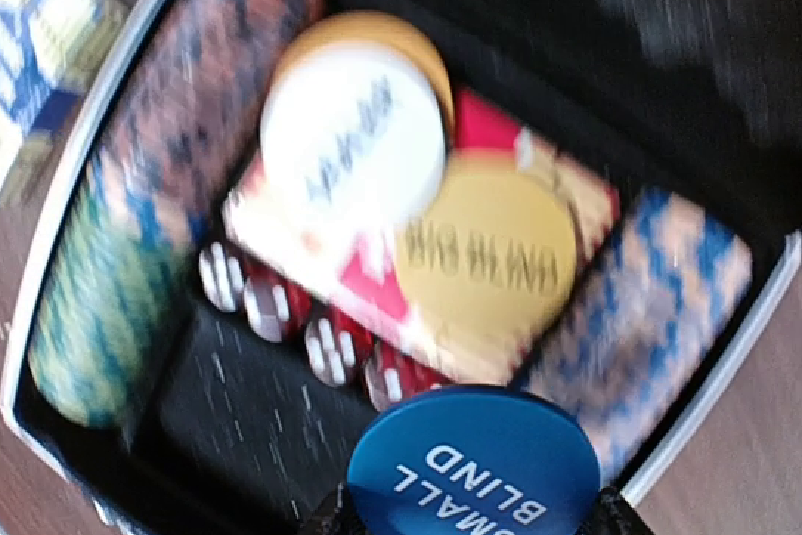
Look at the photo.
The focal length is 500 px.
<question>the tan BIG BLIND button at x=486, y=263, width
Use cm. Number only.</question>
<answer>4.3</answer>
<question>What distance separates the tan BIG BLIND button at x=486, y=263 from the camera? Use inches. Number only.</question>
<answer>5.1</answer>
